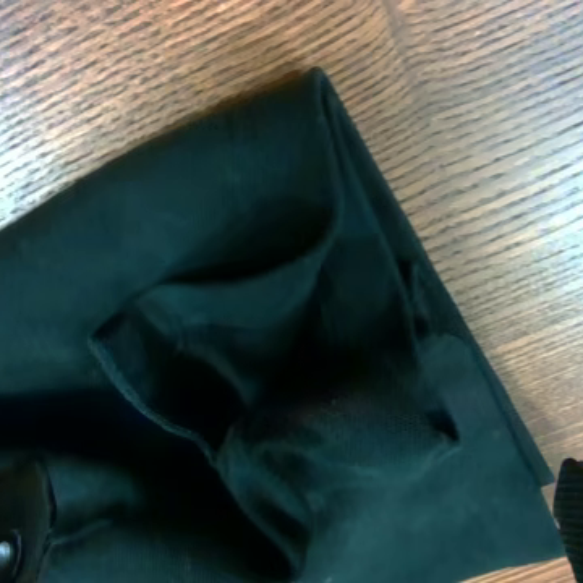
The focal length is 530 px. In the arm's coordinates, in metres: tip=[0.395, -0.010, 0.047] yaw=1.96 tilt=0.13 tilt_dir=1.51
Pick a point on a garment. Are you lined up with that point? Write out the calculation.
Garment: pixel (196, 337)
Where the gripper would land: (293, 329)
Offset right in the picture: about -0.025 m
Offset up in the picture: about -0.001 m
Picture right, in the arm's axes = (cos(yaw), sin(yaw)) = (cos(1.96), sin(1.96)) = (-0.379, 0.925)
Picture up, in the arm's axes = (-sin(yaw), cos(yaw)) = (-0.925, -0.379)
Move = offset right * picture right + offset up * picture up = -0.025 * (-0.379, 0.925) + (-0.001) * (-0.925, -0.379) = (0.010, -0.023) m
Target = tip + move = (0.395, -0.010) + (0.010, -0.023) = (0.405, -0.033) m
Distance to move = sqrt(0.010^2 + (-0.023)^2) = 0.025 m
Lined up (within 0.02 m)? 0.025 >= 0.02, so no
